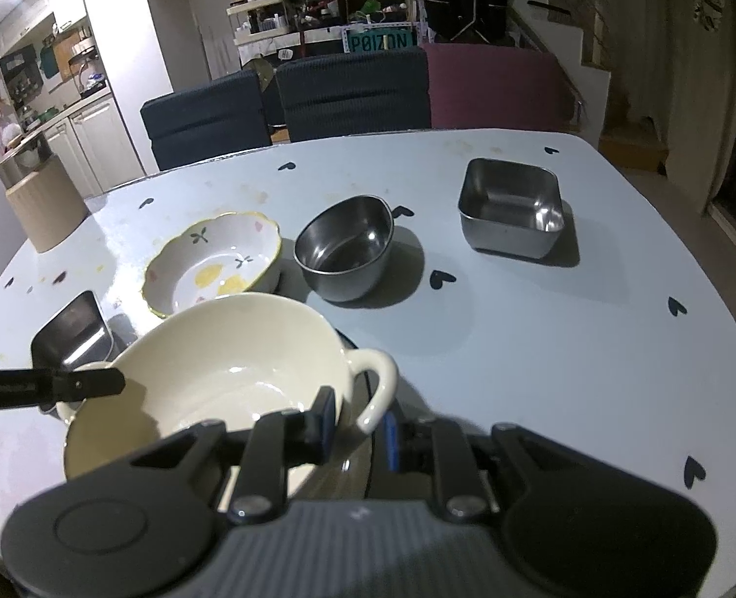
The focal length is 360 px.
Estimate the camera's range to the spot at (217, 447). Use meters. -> 0.076 meters.
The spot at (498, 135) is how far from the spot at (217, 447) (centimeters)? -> Best guess: 60.9 centimeters.
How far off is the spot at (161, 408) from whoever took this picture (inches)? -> That's 7.5 inches.
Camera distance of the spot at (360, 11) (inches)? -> Estimated at 60.8 inches.
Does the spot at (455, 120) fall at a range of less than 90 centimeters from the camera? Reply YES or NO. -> NO
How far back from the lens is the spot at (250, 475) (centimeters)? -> Roughly 6.4 centimeters from the viewpoint.
